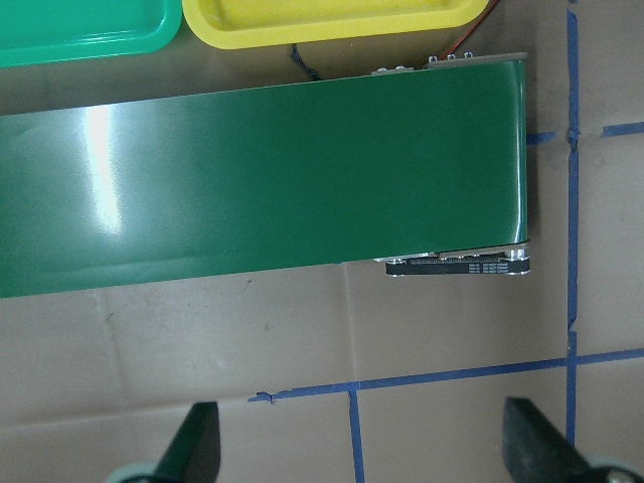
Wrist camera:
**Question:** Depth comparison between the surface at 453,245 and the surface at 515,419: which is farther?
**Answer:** The surface at 453,245.

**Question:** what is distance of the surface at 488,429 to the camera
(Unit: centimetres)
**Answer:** 52.3 cm.

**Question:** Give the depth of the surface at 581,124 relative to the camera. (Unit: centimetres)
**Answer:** 45.5 cm.

